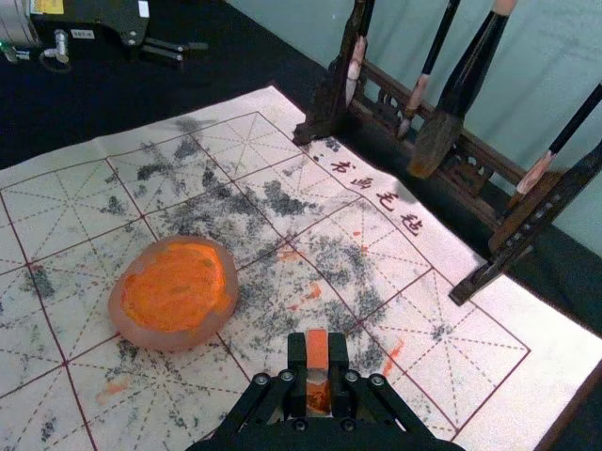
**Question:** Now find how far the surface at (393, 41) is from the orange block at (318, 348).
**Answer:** About 43.9 centimeters.

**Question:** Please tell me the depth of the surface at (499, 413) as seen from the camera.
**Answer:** About 26.4 centimeters.

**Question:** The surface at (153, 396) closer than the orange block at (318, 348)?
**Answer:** No.

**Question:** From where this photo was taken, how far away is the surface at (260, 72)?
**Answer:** About 54.9 centimeters.

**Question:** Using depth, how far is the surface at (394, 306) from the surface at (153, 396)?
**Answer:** About 19.6 centimeters.

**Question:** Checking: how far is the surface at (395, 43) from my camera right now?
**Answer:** About 46.8 centimeters.

